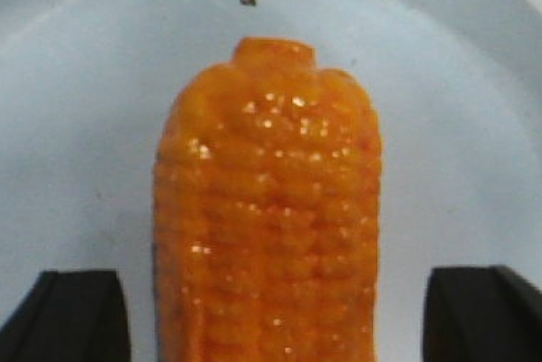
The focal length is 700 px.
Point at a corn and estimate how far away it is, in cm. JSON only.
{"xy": [267, 227], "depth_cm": 12.0}
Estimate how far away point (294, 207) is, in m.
0.12
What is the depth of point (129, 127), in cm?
16.4
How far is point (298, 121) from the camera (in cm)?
12.2
